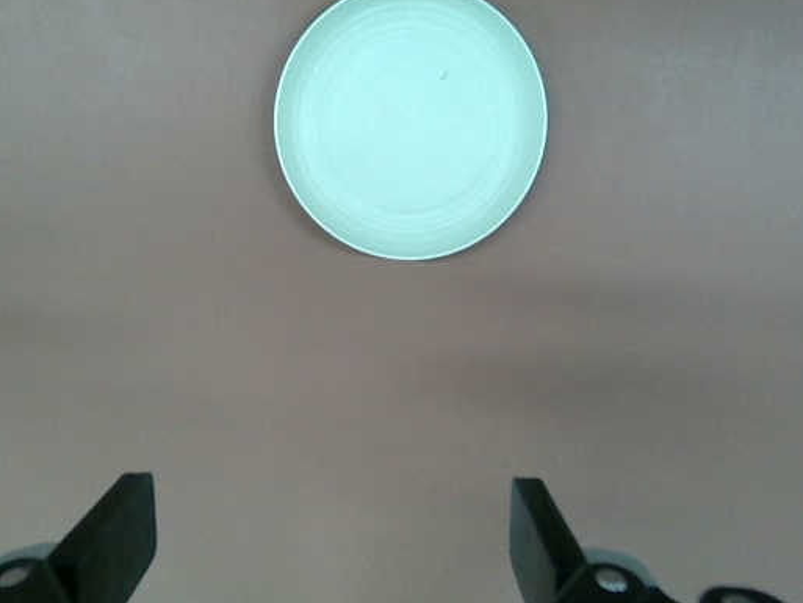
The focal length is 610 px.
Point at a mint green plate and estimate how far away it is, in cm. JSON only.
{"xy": [410, 115], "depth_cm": 51.6}
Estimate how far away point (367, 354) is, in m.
0.569
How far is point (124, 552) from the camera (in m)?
0.132
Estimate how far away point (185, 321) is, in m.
0.560
